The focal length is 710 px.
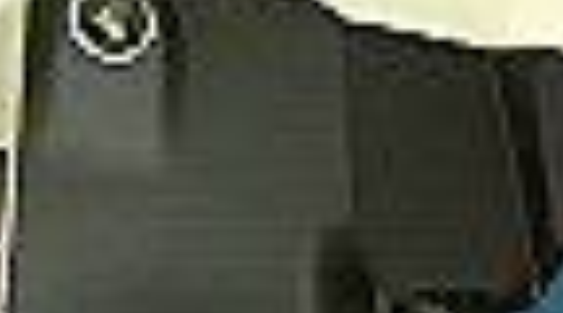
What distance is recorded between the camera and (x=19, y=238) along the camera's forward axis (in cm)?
43.5

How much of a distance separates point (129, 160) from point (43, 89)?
0.07 m

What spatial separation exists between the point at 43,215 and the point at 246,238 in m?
0.12

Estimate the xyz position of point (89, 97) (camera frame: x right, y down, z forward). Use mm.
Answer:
(-120, -36, 472)

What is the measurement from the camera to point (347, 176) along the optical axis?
1.674 feet

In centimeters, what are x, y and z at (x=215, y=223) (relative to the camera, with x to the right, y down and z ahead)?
(-4.2, 4.4, 47.0)

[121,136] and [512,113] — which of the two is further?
[512,113]

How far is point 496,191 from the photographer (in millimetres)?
603

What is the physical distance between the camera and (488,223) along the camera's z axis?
1.920 feet

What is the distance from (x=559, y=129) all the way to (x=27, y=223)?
0.44 meters

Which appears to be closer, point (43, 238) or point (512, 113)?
point (43, 238)

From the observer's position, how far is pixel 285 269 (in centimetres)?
47.2

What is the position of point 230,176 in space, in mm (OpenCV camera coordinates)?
(-33, 14, 485)

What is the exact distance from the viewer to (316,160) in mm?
508

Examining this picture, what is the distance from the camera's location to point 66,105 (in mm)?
466

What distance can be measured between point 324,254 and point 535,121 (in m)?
0.25

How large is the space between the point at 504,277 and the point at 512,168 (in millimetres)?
103

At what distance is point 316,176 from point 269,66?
0.09 meters

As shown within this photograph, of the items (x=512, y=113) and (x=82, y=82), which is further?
(x=512, y=113)

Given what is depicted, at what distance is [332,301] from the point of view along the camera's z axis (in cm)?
46.8

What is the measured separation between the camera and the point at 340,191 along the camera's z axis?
0.51 meters
